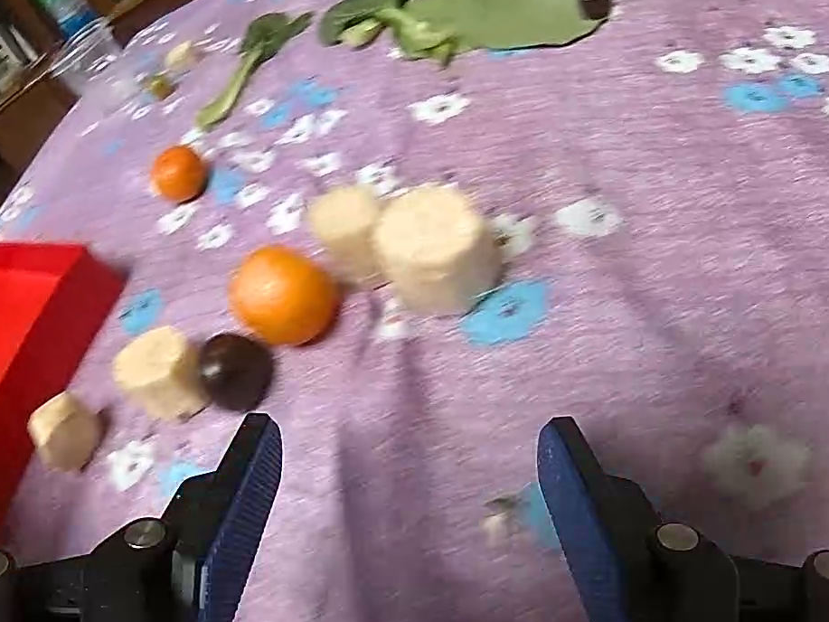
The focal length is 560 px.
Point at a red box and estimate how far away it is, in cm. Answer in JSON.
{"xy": [10, 315], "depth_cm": 30.3}
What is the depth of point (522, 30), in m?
0.28
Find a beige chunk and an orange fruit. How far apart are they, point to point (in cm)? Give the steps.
Beige chunk: pixel (438, 250), depth ≈ 16.1 cm
Orange fruit: pixel (281, 296), depth ≈ 17.6 cm
Difference across the image ≈ 5.1 cm
Depth difference = 17.6 - 16.1 = 1.5 cm
Distance = sqrt(difference across the image^2 + depth difference^2) = sqrt(5.1^2 + 1.5^2) = 5.3 cm
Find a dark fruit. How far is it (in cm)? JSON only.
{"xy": [236, 369], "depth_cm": 17.6}
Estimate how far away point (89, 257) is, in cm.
25.1
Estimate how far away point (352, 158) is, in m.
0.25
